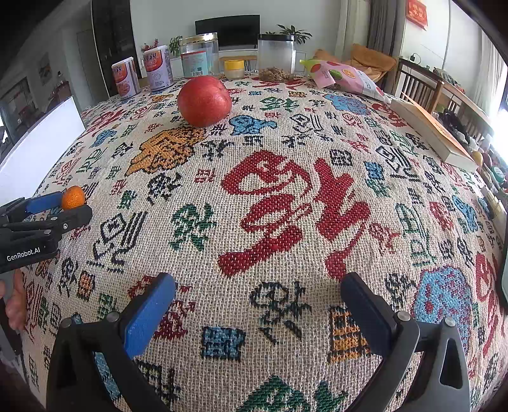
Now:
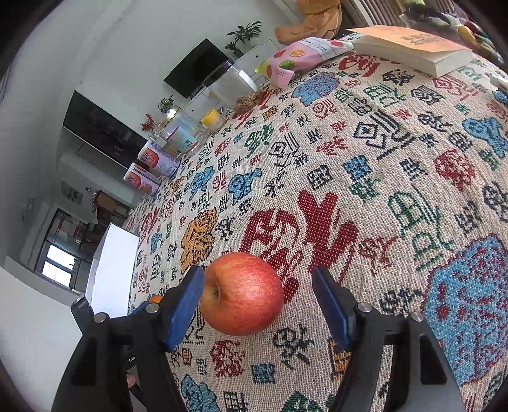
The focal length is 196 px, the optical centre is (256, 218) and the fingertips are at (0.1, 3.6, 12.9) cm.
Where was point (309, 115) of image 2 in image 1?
[338, 116]
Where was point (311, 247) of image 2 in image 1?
[323, 207]
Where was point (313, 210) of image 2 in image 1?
[329, 178]
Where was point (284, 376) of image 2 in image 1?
[259, 353]
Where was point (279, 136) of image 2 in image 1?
[304, 112]
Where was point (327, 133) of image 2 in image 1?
[352, 136]
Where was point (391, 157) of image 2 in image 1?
[401, 181]
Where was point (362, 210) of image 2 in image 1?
[376, 200]
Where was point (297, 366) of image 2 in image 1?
[282, 338]
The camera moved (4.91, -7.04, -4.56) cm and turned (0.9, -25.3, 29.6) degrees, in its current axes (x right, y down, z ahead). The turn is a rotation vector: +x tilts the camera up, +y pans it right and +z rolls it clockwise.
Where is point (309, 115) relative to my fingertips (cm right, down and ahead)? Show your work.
In image 1: (338, 116)
Lens distortion: too large to triangulate
Depth by eye ≈ 23.5 cm
Right of the camera ≈ 7.2 cm
Down from the camera ≈ -14.2 cm
From the fingertips = (right, down, depth) − fingertips = (7.2, -14.2, 23.5) − (0.1, 3.6, 12.9) = (7.1, -17.8, 10.6) cm
Between the fingers? no
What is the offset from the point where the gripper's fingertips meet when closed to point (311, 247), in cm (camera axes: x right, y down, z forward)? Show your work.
In image 1: (323, 207)
Lens distortion: small
Without the rotation = (323, 207) rotated by (-0.9, 25.3, -29.6) degrees = (421, 140)
Parallax in x = 421 − 311 = 110 px
Pixels from centre = 421 − 256 = 165 px
Depth = (focal length × move right − pixels from centre × move ahead) ÷ parallax = (196 × 4.91 − 165 × (-4.56)) ÷ 110 = (962.36 − (-752.4)) ÷ 110 = 1714.76 ÷ 110 = 15.6 cm
Right of the camera ≈ 4.5 cm
Down from the camera ≈ 2.4 cm
From the fingertips = (right, down, depth) − fingertips = (4.5, 2.4, 15.6) − (0.1, 3.6, 12.9) = (4.4, -1.2, 2.7) cm
Between the fingers? no
